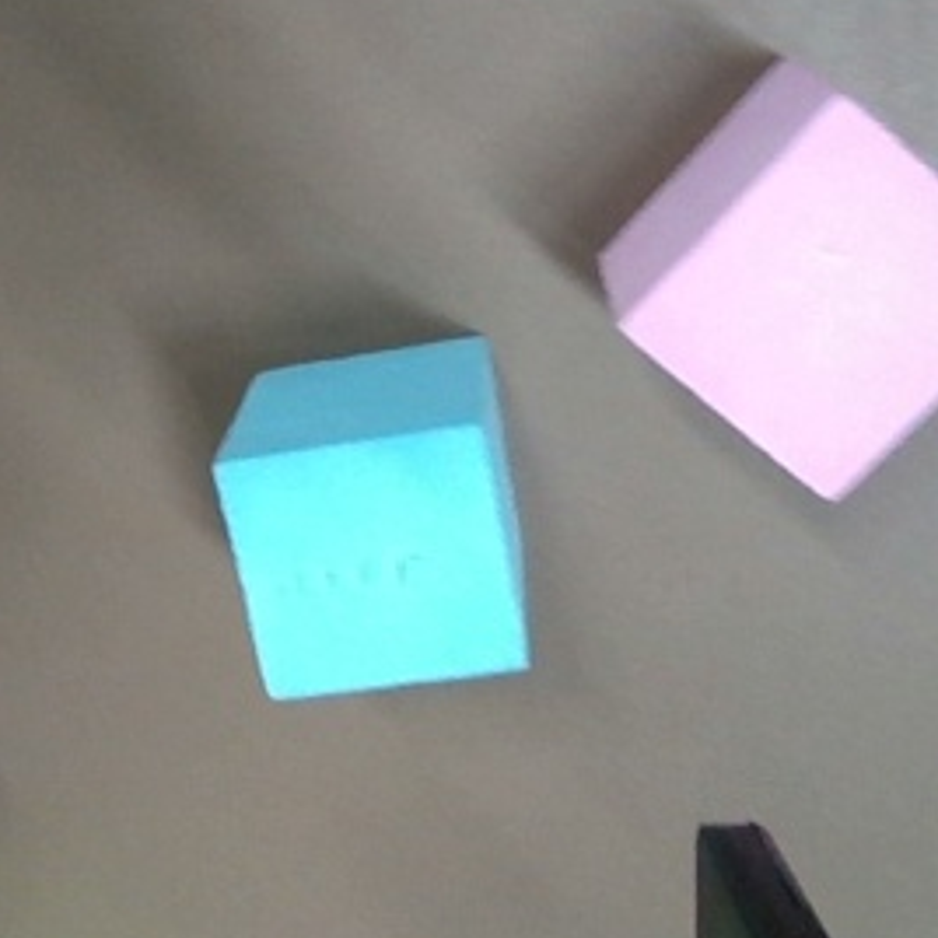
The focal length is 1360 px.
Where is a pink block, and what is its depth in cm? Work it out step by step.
Location: (806, 274)
Edge pixels: (711, 405), (925, 164)
Apparent span = √((925 - 711)² + (405 - 164)²) = 322 px
Real span ≈ 6.2 cm
Depth = focal length × real span / apparent span = 1360 × 6.2 / 322 = 26.2 cm
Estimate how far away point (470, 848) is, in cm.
38.0
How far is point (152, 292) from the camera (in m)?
0.339
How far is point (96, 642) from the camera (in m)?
0.370
